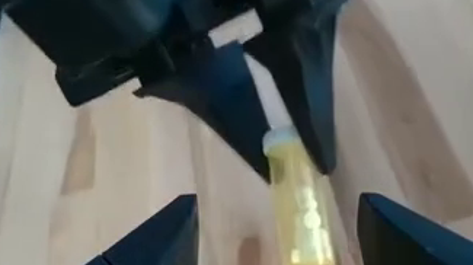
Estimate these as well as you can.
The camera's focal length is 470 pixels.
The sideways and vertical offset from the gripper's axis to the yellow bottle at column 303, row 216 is 2.1 cm to the right and 6.8 cm down.
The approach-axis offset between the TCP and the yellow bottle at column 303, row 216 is 11.3 cm.
